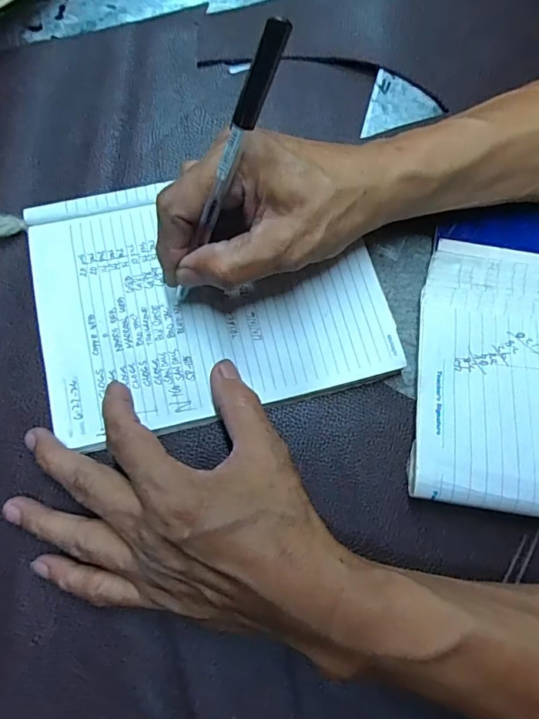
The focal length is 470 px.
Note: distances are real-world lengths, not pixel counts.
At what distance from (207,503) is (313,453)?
78 mm

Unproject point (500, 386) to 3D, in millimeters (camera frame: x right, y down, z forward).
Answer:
(127, 15, 259)

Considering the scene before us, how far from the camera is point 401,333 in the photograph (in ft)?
0.945

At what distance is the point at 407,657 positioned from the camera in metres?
0.193

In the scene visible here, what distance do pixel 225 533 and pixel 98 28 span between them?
35.5cm

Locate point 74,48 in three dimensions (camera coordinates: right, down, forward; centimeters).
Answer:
(-13.8, -22.0, 33.4)

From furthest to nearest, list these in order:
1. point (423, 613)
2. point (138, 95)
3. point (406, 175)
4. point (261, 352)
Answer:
point (138, 95) → point (261, 352) → point (406, 175) → point (423, 613)

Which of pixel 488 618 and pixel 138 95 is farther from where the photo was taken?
pixel 138 95

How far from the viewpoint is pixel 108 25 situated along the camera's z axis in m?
0.340

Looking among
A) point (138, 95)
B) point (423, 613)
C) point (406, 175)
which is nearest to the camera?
point (423, 613)

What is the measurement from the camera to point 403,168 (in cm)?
24.1

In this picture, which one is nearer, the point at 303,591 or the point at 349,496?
the point at 303,591

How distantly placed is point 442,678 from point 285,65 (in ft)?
1.215

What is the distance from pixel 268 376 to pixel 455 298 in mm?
120

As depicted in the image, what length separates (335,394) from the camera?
0.902ft

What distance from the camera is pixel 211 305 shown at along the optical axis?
11.00 inches

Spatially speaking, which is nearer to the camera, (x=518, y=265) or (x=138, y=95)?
(x=518, y=265)

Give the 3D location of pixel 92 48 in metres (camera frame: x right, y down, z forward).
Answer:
(-0.126, -0.222, 0.335)

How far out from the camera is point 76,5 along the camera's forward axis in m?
0.342

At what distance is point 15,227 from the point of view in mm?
288

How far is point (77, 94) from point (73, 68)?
22 mm

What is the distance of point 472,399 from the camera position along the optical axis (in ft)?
0.841

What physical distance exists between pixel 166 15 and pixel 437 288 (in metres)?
0.279
